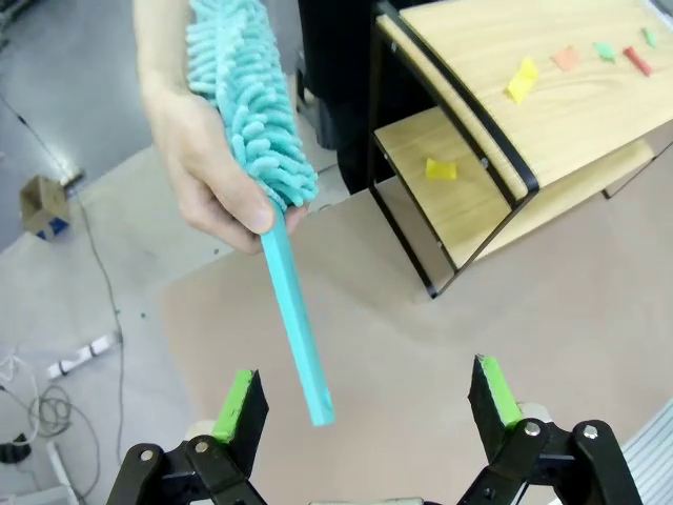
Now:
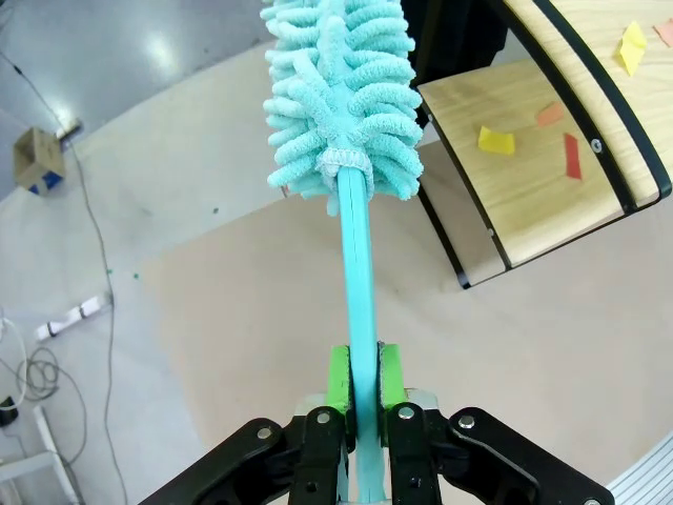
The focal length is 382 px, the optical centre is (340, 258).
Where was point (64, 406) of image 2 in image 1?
[77, 441]
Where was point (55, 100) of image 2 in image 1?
[57, 149]
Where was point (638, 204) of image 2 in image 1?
[517, 202]
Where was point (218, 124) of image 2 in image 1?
hidden
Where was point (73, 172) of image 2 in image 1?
[78, 218]
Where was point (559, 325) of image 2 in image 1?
[524, 325]
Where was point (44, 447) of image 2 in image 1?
[58, 481]
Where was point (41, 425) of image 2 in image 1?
[54, 460]
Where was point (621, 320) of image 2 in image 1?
[586, 317]
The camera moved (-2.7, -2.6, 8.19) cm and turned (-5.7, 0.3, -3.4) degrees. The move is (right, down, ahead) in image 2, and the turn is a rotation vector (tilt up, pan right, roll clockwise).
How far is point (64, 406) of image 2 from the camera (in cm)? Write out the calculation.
Same point in image 1: (77, 441)
Lens distortion: too large to triangulate
Depth ≈ 130.5 cm
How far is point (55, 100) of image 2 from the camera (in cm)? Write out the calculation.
Same point in image 1: (57, 149)
Lens distortion: too large to triangulate
Depth ≈ 156.7 cm
